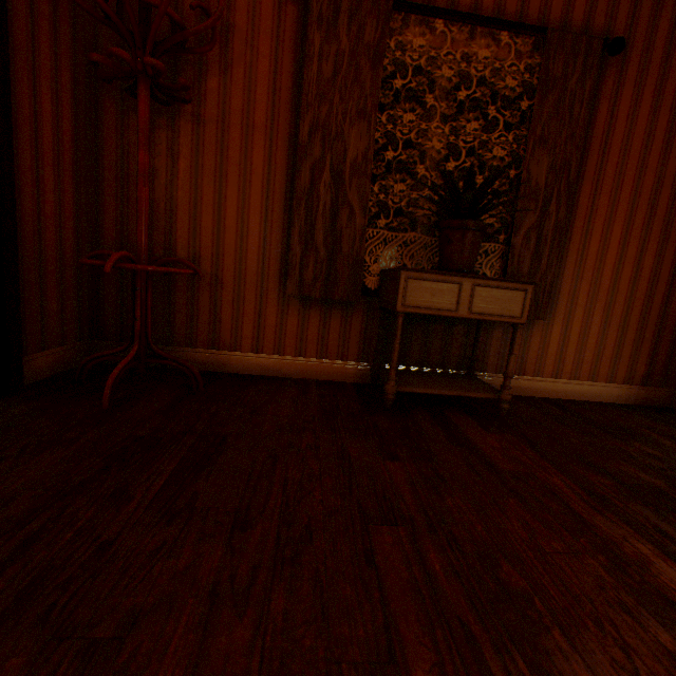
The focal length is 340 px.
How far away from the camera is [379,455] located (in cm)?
153

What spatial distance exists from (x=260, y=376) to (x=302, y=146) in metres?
1.61

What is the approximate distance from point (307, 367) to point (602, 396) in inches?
96.9

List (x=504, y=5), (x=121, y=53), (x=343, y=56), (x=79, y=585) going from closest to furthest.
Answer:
1. (x=79, y=585)
2. (x=121, y=53)
3. (x=343, y=56)
4. (x=504, y=5)

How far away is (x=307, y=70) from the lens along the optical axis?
2146 mm

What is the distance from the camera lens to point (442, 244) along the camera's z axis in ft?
6.73

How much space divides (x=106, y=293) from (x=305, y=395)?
159 cm

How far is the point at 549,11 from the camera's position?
2303 mm

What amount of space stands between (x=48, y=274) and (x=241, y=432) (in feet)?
5.06

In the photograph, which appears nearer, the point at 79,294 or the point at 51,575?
the point at 51,575

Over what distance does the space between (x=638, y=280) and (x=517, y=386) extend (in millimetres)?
1259

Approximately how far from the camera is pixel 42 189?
6.22 feet

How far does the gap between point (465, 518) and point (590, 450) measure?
114cm

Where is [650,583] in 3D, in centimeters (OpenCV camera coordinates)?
(89, 70, 96)

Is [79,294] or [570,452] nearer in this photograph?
[570,452]

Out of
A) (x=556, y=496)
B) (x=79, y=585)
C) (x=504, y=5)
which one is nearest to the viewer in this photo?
(x=79, y=585)

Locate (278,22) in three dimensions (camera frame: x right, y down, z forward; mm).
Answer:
(-387, -2042, 2189)

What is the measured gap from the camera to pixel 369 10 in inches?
83.0

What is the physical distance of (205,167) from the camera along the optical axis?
7.54ft

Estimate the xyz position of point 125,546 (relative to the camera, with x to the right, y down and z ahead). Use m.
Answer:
(-0.56, 0.55, 0.90)

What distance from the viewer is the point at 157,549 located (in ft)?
2.95

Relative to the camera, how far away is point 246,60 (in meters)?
2.21

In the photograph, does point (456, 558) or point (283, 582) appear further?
point (456, 558)
